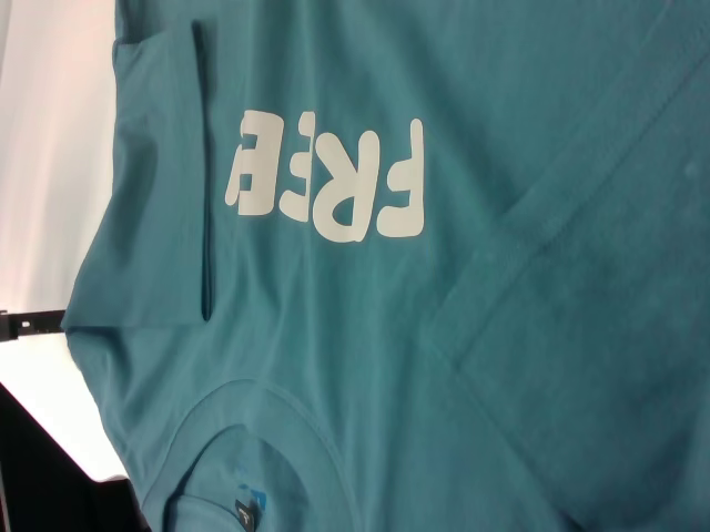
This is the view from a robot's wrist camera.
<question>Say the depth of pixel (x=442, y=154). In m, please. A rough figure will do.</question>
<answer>~0.27 m</answer>
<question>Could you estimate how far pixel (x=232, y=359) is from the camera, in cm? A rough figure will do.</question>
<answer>~36 cm</answer>
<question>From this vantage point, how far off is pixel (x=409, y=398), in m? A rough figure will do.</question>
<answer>~0.27 m</answer>
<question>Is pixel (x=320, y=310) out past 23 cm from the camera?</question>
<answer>yes</answer>
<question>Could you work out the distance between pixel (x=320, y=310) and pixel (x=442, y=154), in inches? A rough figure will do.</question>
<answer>~4 in</answer>
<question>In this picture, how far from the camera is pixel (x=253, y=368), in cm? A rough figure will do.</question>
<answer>~34 cm</answer>
